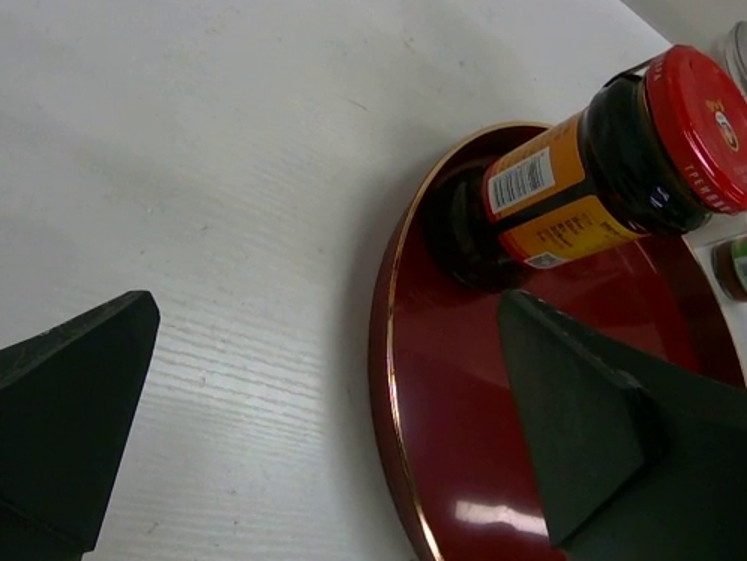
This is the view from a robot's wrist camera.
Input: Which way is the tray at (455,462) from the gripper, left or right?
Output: right
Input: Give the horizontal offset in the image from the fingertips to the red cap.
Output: 13.0 cm to the right
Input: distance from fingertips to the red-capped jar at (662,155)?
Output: 13.3 cm
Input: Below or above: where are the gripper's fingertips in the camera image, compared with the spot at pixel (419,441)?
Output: above
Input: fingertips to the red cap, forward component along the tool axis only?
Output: 7.6 cm
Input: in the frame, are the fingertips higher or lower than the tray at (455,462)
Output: higher
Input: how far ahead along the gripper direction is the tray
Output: 0.8 cm
